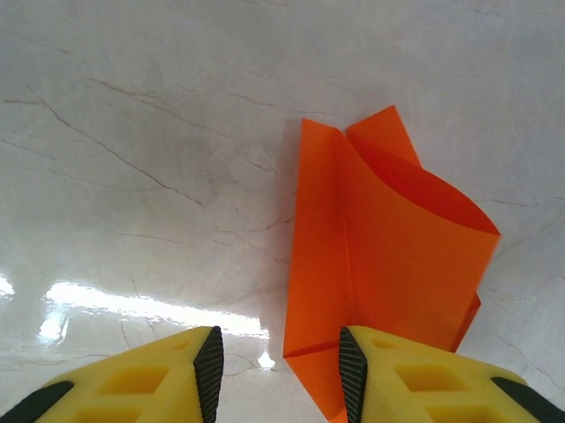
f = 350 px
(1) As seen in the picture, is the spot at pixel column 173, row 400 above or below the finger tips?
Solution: Below.
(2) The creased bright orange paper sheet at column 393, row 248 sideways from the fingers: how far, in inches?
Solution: 1.5 in to the right.
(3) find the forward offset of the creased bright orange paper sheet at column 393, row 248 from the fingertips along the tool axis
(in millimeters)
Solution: 29 mm.
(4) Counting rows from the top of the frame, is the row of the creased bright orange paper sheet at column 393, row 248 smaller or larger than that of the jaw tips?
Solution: Smaller.
